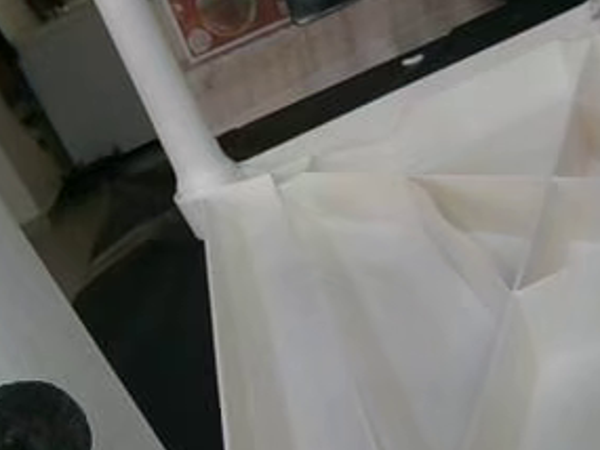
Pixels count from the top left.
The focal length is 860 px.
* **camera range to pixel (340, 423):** 10.3 in
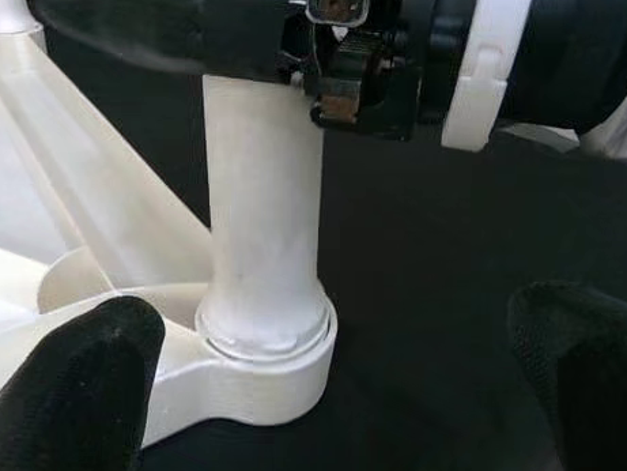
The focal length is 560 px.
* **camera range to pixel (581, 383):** 3.2 in
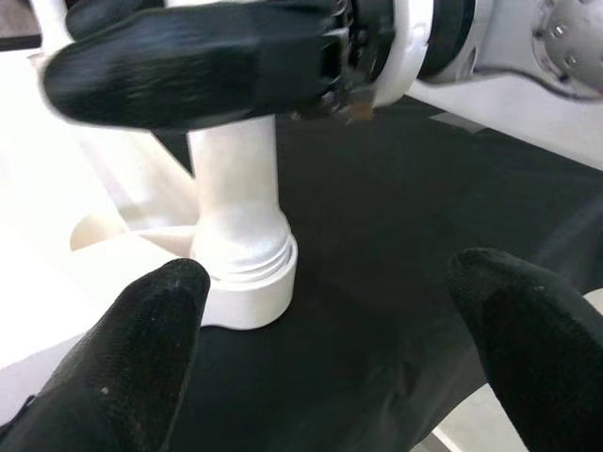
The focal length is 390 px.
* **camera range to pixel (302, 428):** 7.2 in
